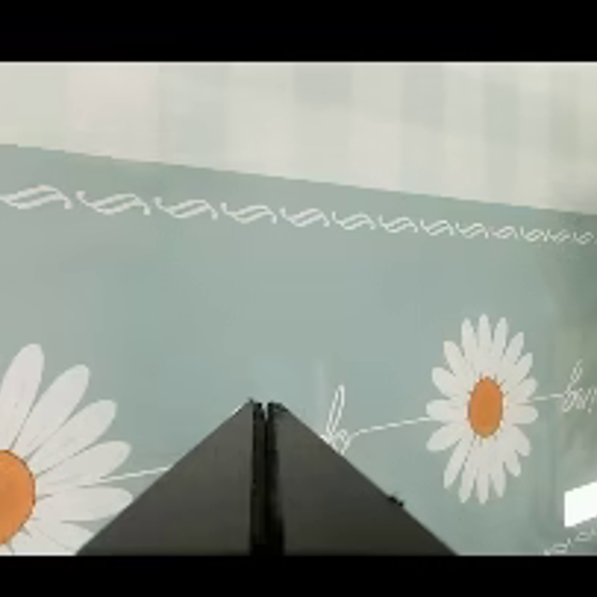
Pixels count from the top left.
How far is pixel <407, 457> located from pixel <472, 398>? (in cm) 7 cm
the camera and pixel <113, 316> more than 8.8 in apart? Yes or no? yes
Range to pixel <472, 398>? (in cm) 45 cm
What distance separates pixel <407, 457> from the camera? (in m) 0.41 m
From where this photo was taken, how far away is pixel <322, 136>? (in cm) 37 cm
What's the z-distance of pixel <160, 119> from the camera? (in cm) 31 cm
